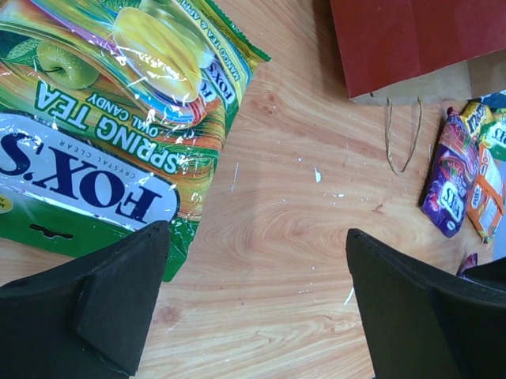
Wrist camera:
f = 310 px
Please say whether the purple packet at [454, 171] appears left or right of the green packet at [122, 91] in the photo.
right
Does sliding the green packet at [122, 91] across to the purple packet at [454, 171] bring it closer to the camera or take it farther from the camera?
farther
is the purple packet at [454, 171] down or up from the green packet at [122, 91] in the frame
down
